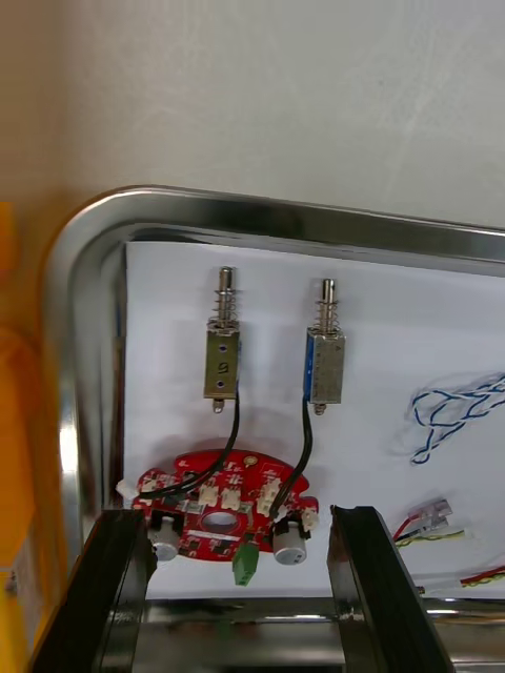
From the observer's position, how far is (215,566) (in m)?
0.234

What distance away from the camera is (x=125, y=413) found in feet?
0.619

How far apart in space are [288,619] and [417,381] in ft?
0.543

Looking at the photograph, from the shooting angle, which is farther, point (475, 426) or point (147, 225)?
point (475, 426)

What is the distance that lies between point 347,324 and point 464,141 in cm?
8.4

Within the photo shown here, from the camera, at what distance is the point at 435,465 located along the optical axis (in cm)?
21.8

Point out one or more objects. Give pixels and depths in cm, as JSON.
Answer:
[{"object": "board", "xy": [225, 494], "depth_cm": 19.4}, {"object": "tray", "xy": [262, 217], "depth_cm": 13.2}]

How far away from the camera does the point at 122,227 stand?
0.132 meters

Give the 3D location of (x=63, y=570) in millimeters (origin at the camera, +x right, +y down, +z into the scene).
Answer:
(-85, 116, 194)

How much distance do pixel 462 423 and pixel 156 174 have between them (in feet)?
0.612

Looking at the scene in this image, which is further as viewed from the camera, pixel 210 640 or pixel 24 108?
pixel 210 640

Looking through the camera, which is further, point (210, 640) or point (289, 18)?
point (210, 640)

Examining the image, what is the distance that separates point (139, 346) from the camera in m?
0.176

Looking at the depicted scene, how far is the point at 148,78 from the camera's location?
0.140 meters

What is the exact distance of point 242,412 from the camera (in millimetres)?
194

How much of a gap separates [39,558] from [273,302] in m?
0.178

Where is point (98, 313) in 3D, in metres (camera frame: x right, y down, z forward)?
(-0.054, -0.005, 0.155)

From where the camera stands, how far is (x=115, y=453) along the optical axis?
0.194 meters
